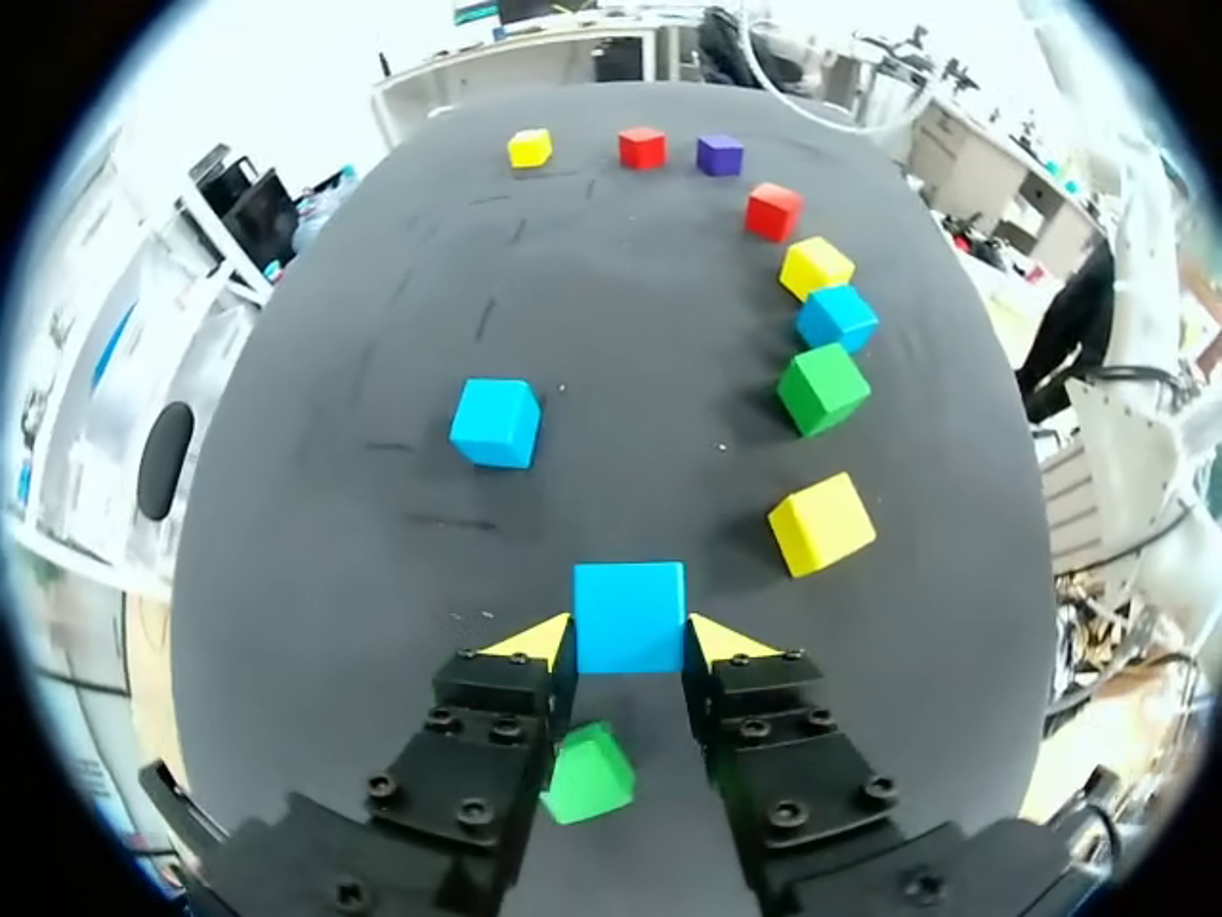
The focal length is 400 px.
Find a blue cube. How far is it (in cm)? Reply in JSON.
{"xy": [631, 606], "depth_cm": 10.2}
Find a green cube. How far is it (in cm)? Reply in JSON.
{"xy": [821, 390], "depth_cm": 15.8}
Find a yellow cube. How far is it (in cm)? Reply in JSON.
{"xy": [821, 524], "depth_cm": 13.8}
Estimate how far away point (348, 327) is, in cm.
23.1
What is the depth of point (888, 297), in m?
0.217
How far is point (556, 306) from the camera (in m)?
0.220
